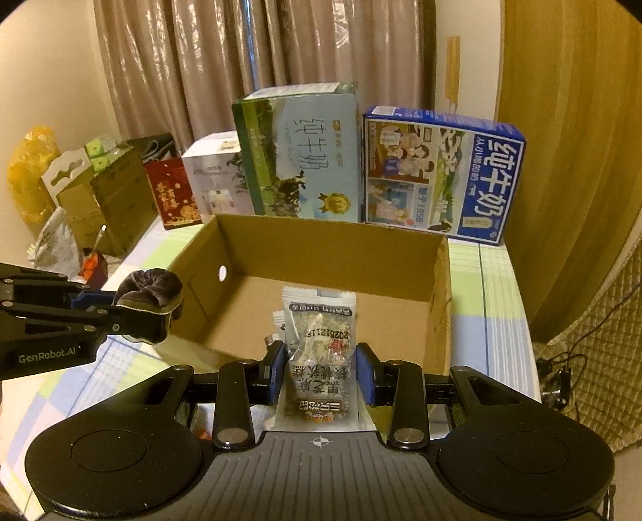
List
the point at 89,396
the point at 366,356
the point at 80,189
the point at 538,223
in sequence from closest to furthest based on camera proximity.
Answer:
1. the point at 366,356
2. the point at 89,396
3. the point at 538,223
4. the point at 80,189

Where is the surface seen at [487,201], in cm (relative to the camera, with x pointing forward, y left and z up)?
(45.7, -29.3, 13.3)

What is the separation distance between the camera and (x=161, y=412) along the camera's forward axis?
0.060 meters

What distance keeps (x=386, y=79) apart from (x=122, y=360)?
136.5 cm

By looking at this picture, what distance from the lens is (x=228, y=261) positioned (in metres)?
0.480

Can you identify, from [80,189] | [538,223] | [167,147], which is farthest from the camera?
[167,147]

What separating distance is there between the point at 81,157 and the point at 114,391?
141.0cm

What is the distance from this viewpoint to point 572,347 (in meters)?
0.566

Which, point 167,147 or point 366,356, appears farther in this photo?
point 167,147

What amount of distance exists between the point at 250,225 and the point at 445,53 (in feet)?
2.984

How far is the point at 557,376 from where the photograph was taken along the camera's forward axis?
20.81 inches

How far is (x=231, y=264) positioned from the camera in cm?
48.9

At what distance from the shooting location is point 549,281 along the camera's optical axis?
0.647 m

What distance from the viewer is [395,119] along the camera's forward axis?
0.422m

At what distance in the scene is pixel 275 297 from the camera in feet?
1.520

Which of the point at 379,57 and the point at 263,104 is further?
the point at 379,57

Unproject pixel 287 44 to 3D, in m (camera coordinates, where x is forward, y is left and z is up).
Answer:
(1.032, 0.145, 1.031)

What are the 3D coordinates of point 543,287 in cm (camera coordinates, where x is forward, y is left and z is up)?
(66.4, -61.6, -2.7)

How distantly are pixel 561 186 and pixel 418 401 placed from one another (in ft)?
2.226

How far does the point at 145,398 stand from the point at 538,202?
2.353 ft

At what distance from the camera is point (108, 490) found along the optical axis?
3.3 cm

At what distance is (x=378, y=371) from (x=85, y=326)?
0.149 m

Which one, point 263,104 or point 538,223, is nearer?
point 263,104
